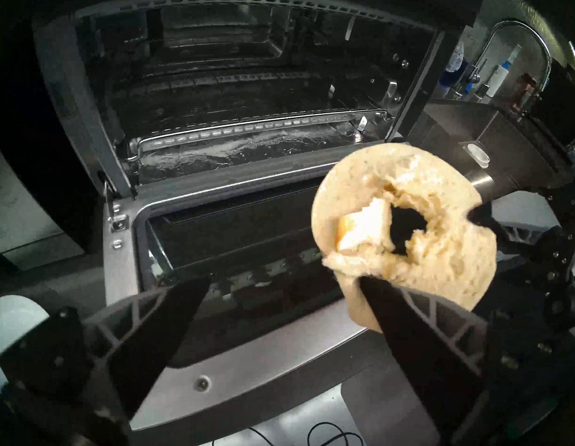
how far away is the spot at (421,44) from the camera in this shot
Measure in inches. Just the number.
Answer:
8.7
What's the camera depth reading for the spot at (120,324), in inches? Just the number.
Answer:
2.6
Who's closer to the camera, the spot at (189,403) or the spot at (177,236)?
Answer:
spot at (189,403)
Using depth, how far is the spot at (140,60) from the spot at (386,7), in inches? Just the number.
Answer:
14.9
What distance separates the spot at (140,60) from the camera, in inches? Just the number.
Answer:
12.8
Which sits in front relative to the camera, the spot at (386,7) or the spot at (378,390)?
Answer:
spot at (386,7)
